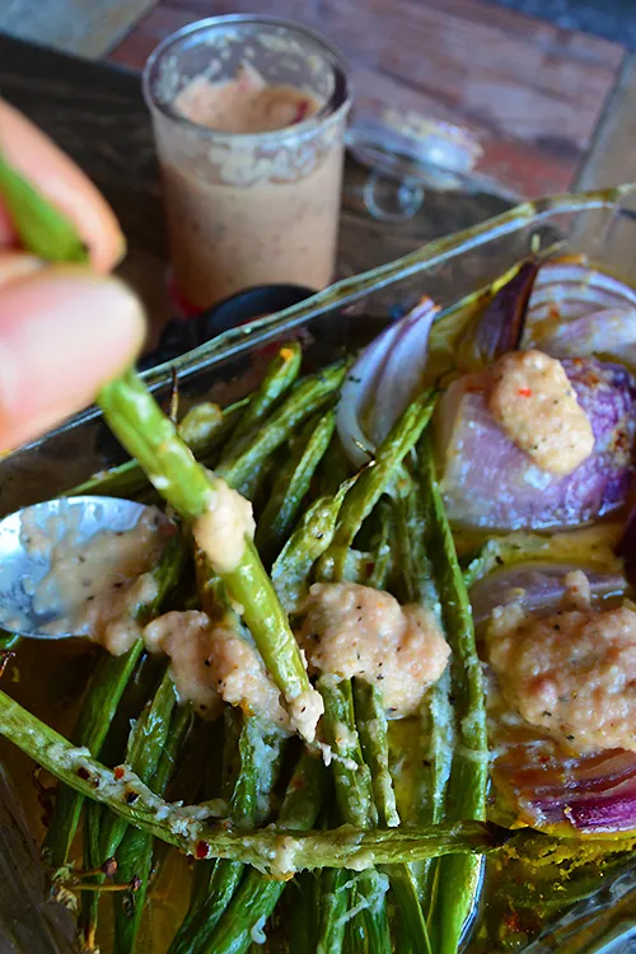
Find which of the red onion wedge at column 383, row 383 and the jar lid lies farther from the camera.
The jar lid.

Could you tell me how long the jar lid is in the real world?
Approx. 6.1 cm.

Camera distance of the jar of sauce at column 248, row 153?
Approx. 34.5 cm.

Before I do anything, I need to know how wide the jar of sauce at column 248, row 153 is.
Approx. 5.2 cm.

